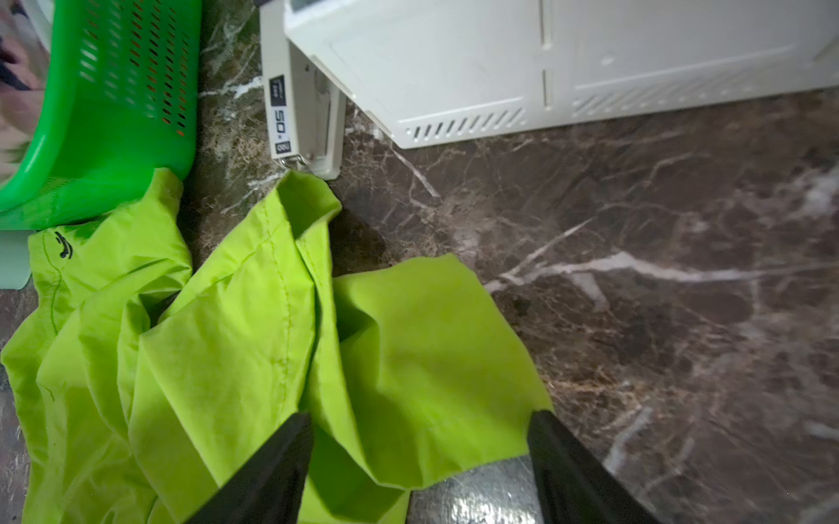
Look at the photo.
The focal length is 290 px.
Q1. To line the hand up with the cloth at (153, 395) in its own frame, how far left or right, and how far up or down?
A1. 19.1 cm left and 8.6 cm down

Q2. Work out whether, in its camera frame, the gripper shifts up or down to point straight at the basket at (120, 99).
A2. up

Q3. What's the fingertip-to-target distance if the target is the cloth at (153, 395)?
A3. ~22.6 cm

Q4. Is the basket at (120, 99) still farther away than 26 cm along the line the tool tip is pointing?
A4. no

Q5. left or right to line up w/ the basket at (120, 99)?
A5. left

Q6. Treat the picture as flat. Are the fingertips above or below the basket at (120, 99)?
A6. below

